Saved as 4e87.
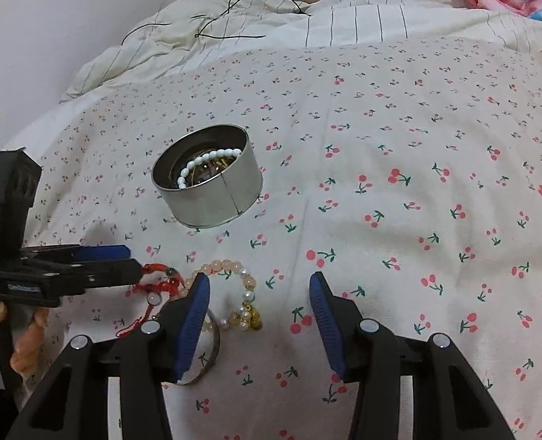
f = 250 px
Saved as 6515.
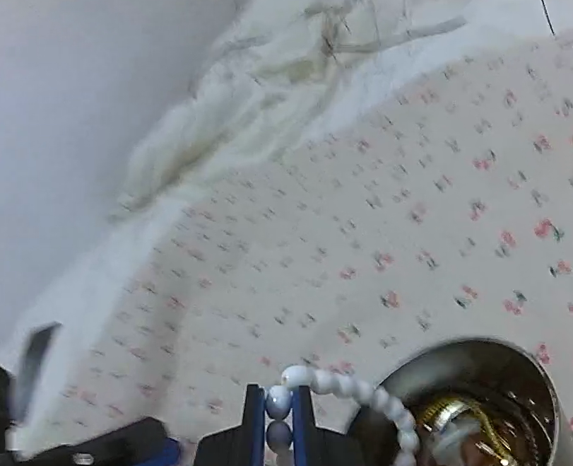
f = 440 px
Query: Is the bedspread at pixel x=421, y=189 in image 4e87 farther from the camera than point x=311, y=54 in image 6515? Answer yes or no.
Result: No.
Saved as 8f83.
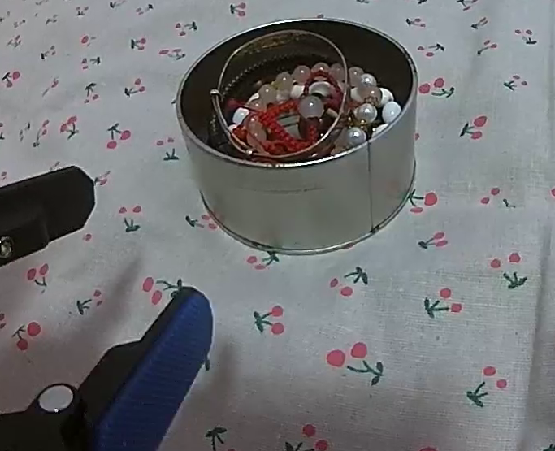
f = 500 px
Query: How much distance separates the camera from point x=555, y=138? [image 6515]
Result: 24.2 cm.
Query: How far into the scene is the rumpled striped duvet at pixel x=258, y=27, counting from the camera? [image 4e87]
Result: 54.6 cm.
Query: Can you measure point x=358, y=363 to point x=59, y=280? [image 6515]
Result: 57.7 cm.
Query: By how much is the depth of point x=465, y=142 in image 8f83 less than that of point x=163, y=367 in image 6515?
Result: 24.3 cm.
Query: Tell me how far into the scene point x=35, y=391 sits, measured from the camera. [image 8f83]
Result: 17.6 cm.
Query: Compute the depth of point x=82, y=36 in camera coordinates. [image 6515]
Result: 86.0 cm.
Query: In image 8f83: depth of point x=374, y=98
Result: 18.0 cm.
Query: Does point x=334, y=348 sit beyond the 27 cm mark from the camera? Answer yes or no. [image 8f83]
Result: No.
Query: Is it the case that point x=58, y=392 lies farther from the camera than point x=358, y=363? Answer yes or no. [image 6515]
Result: Yes.
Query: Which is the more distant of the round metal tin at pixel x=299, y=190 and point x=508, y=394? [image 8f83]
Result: The round metal tin at pixel x=299, y=190.
